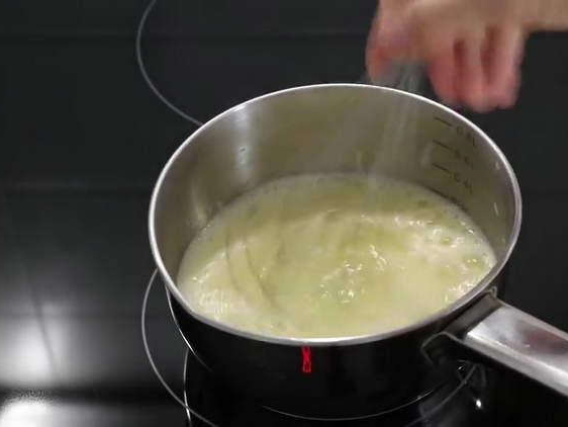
Depth-wise, the creamy yellow mixture located at 332,256 or the saucepan rim located at 345,338: which comes first? saucepan rim
Judging from the image, how far is the saucepan rim located at 345,338 from the creamy yellow mixture located at 332,256 (inches)? Digits only. 5.6
How far does point 215,36 lie from the point of view of this shot (inches)? Digits only. 31.2
Give me the range from the camera to point 82,22. Use inches. Digits only. 31.6
Distance of point 15,197 from the lens (inches)? Digits only. 27.9
